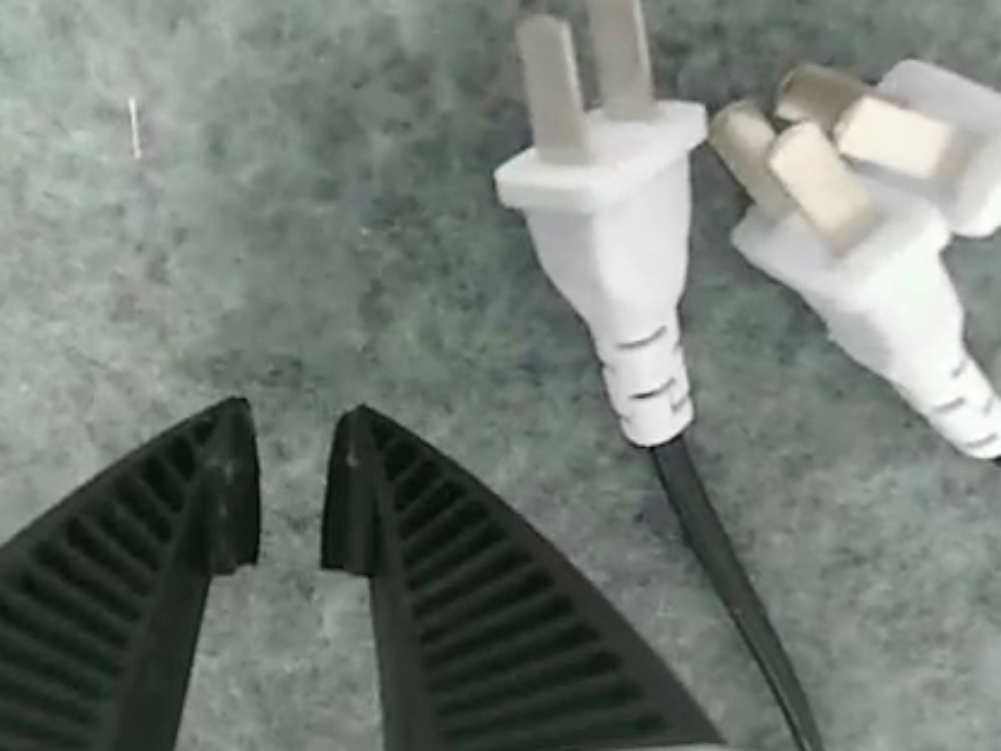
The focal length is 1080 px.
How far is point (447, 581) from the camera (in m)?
0.10
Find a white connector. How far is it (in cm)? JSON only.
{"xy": [598, 185], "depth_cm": 11.3}
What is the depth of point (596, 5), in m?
0.12
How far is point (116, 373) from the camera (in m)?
0.13
